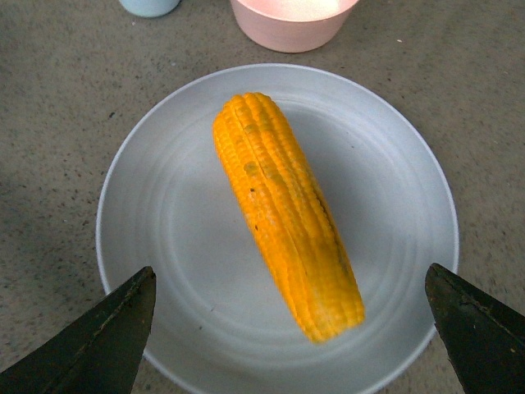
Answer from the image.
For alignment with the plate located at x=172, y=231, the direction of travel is left.
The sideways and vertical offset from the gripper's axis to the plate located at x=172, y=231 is 68 millimetres left and 56 millimetres down.
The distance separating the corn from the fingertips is 80 millimetres.
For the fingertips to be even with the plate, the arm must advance 101 millimetres.
